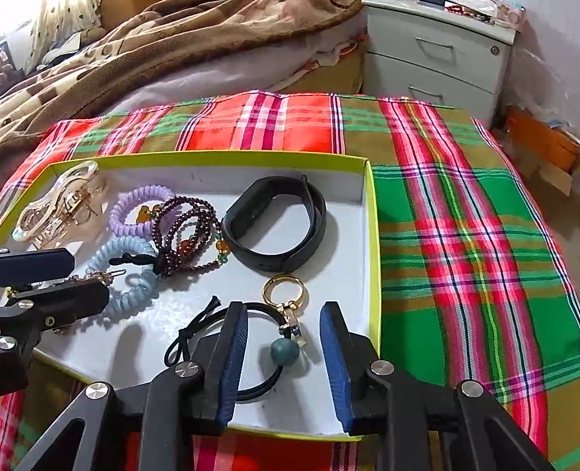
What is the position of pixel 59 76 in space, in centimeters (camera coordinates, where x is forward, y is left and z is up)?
(68.9, 77.3, 54.0)

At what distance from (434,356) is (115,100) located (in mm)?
579

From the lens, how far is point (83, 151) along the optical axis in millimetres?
273

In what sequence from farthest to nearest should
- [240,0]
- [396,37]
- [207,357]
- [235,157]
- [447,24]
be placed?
1. [240,0]
2. [396,37]
3. [447,24]
4. [235,157]
5. [207,357]

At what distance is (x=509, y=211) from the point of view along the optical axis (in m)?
0.181

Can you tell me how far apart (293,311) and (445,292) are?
0.084m

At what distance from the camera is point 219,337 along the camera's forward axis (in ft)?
0.311

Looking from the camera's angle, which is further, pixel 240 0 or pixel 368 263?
pixel 240 0

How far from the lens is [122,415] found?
61 millimetres

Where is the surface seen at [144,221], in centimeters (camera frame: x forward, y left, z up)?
(18.5, 9.6, 0.9)

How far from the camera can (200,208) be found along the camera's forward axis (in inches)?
7.68

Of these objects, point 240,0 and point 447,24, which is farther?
point 240,0

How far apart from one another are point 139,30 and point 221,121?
1.146 metres

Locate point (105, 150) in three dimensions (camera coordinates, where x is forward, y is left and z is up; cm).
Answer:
(26.8, 19.5, 9.0)

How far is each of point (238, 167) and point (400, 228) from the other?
11.2 cm

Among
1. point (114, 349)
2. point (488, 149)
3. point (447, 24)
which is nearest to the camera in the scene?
point (114, 349)

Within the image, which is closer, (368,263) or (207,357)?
(207,357)

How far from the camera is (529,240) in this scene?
0.165 metres

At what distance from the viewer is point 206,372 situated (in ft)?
0.258

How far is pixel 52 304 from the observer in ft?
0.326

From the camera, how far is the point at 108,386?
65mm

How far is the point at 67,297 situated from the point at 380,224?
0.180 meters

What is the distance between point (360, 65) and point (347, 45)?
7.2 cm
